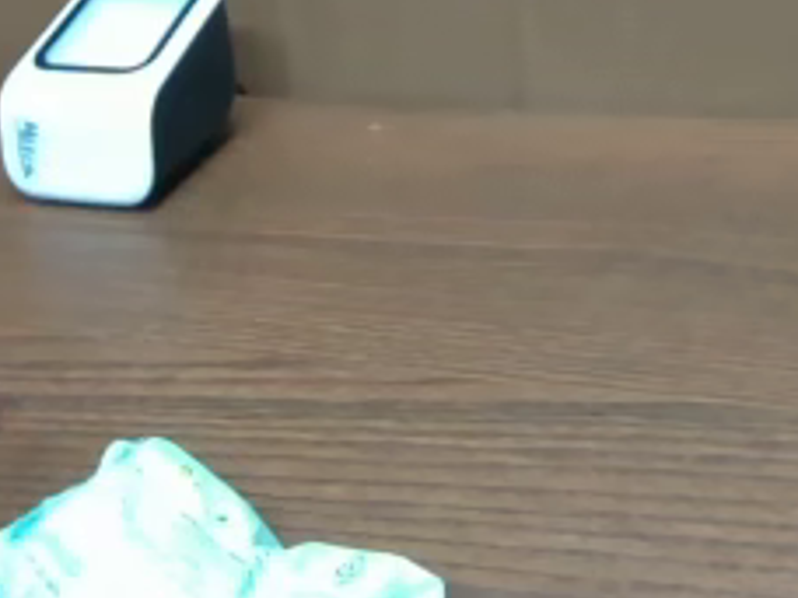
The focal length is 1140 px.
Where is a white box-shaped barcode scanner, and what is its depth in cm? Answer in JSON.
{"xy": [117, 89], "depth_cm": 55.6}
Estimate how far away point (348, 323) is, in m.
0.466
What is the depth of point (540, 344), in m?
0.444
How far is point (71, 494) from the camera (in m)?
0.333
